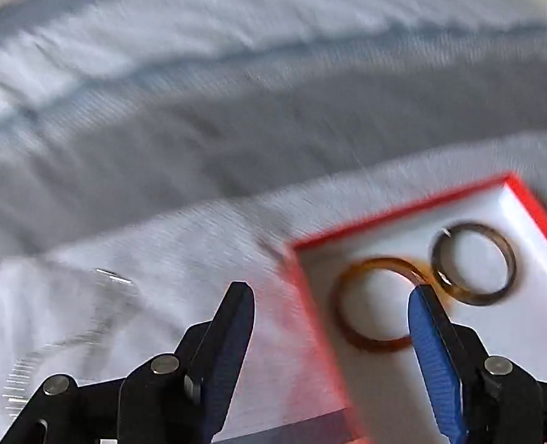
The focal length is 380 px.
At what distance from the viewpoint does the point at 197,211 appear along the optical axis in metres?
0.31

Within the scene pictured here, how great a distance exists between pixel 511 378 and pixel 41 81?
2.043 ft

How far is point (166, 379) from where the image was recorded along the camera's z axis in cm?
7.4

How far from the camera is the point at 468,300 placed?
25.3cm

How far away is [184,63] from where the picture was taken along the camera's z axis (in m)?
0.45

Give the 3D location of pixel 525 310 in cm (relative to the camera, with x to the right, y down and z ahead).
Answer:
(19.4, 7.4, 24.5)

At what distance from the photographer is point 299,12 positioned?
0.53m

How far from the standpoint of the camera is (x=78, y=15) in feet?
2.00

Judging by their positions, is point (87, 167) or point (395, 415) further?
point (87, 167)

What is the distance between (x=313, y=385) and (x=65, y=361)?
0.601 ft

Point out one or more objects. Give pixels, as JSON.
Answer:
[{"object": "darker brown bangle", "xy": [474, 265]}, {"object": "amber bangle", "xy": [354, 324]}, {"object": "thin silver chain", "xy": [81, 340]}]

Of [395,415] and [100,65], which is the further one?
[100,65]

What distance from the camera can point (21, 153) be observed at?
1.258 feet

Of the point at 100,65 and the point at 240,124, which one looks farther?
the point at 100,65

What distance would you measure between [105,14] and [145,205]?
499mm

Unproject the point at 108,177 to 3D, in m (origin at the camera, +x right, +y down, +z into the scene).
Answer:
(-0.161, -0.039, 0.342)

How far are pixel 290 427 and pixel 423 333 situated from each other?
0.16m

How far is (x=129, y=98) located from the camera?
0.41 meters
